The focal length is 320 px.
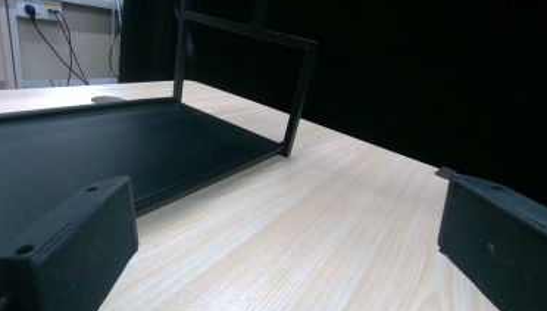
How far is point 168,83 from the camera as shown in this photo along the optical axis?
2.086 ft

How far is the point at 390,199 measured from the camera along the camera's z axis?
361mm

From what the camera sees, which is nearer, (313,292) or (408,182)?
(313,292)

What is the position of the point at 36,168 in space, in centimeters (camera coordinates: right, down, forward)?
(-20.0, 1.1, 25.9)

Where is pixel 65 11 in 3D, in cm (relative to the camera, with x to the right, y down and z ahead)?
(-95.3, -66.0, 143.1)

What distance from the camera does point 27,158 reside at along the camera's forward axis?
0.885ft

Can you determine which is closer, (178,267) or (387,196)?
(178,267)

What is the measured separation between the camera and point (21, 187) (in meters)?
0.233

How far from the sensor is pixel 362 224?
11.75 inches

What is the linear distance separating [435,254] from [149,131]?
32.6 cm

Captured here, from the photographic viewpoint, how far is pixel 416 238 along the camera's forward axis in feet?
0.977

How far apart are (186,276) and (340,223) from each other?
0.153 m

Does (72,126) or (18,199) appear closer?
(18,199)

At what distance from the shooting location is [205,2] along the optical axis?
131.3 centimetres

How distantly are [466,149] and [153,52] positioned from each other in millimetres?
1216

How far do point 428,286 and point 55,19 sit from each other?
174.7 centimetres

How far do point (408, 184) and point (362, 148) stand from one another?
0.117 metres

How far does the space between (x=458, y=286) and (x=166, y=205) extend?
9.29 inches

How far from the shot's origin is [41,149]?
0.289 meters

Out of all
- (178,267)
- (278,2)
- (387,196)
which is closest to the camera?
(178,267)

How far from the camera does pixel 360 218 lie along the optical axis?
0.308 meters

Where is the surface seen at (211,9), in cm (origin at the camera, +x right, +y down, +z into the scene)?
(-25.6, -59.4, 130.4)

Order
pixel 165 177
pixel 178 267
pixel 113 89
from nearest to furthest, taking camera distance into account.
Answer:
1. pixel 178 267
2. pixel 165 177
3. pixel 113 89
